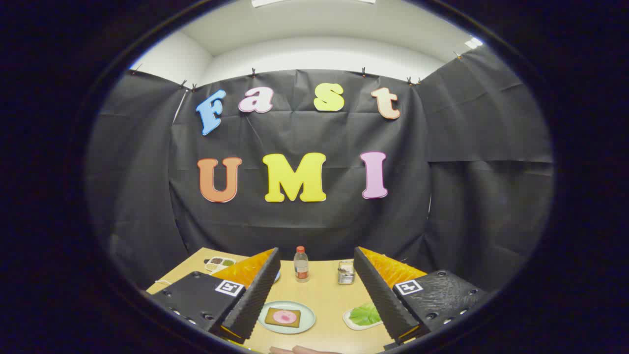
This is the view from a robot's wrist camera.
distance between the light wooden table at 324,290 and the metal toaster at 346,273 (cm):
13.2
pixel 248,80 / pixel 279,140 distance (cm):
61.6
distance from pixel 421,133 to pixel 220,187 (cm):
137.1
camera-to-light wooden table at 324,290 distance (cm):
51.0
closer to viewer pixel 267,116 vs the metal toaster at 346,273:
metal toaster at 346,273
pixel 273,116 depth value (cm):
85.4
pixel 220,187 depth (cm):
82.8
estimated depth of pixel 421,133 (cm):
88.2
